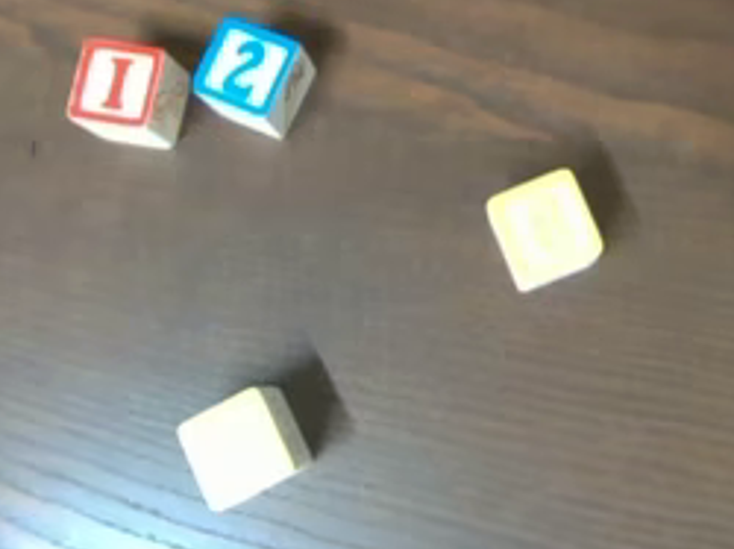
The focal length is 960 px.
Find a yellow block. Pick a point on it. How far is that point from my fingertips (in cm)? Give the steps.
Where the fingertips would meet: pixel (400, 545), depth ≈ 9.5 cm
Yellow block: pixel (544, 227), depth ≈ 30.5 cm
Ahead = object depth − fingertip depth = 30.5 − 9.5 = 21.0 cm
Right of the fingertips ≈ 4.6 cm
Down from the fingertips ≈ -2.5 cm
Straight-line distance = √(ahead² + right² + down²) = √(21.0² + 4.6² + (-2.5)²) = 21.6 cm
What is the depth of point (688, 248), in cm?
32.8
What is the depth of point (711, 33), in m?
0.341
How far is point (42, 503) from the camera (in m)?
0.338
